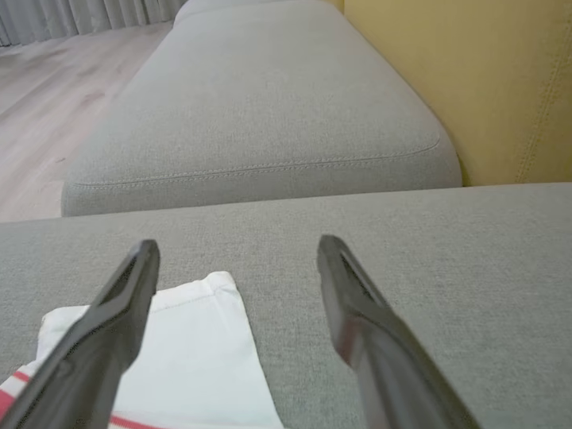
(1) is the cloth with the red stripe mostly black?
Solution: no, it's mostly white
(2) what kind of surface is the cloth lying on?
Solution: it's lying on a grey fabric seat, like part of a sofa.
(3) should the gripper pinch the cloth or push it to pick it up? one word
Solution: pinch
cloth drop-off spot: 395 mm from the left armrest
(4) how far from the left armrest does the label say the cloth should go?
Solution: 395 mm
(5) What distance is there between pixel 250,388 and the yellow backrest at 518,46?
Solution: 45.0 centimeters.
